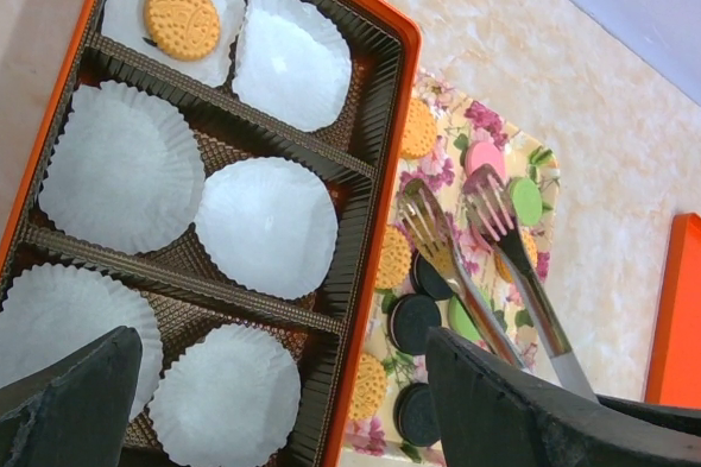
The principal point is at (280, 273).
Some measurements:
### Give the vector from the gripper fingertips to the paper cup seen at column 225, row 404 in cm, in the camera frame with x right, y down, z forward.
[-3.4, 6.2, 17.1]

